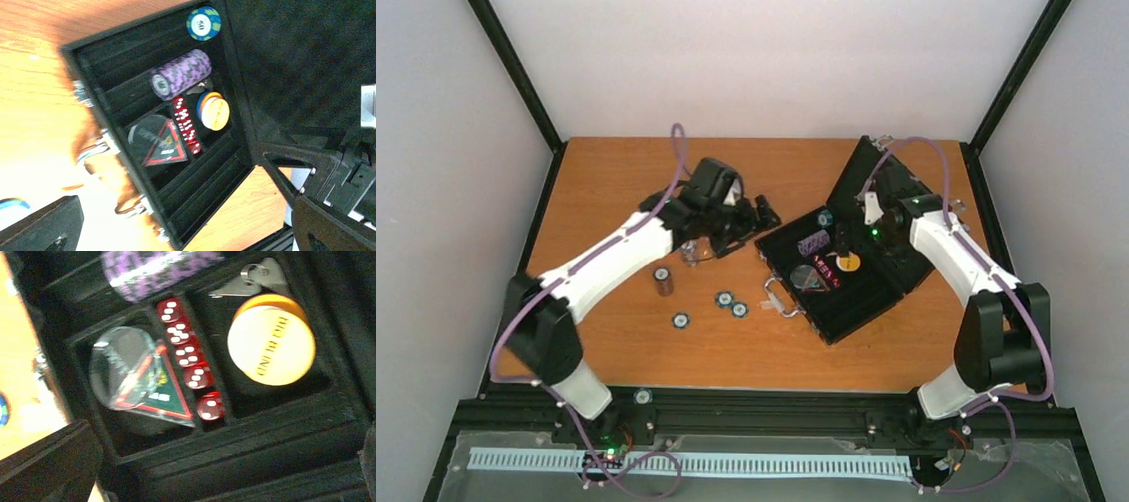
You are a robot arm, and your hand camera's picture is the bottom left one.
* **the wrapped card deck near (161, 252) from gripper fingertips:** 4.6 inches
